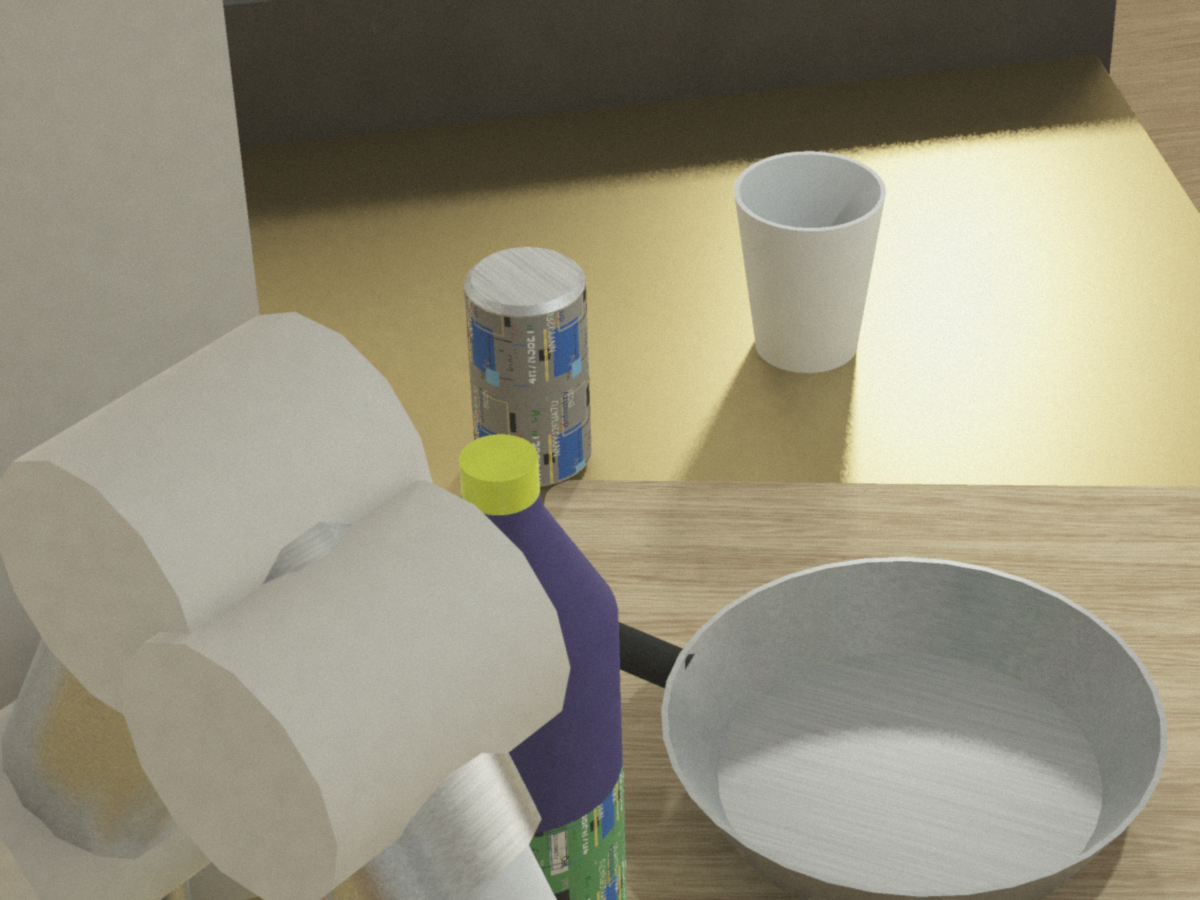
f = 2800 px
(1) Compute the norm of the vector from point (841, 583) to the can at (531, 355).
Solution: 0.21 metres
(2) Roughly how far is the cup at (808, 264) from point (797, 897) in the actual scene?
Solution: 0.43 metres
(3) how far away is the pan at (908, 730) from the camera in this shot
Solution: 1.39 metres
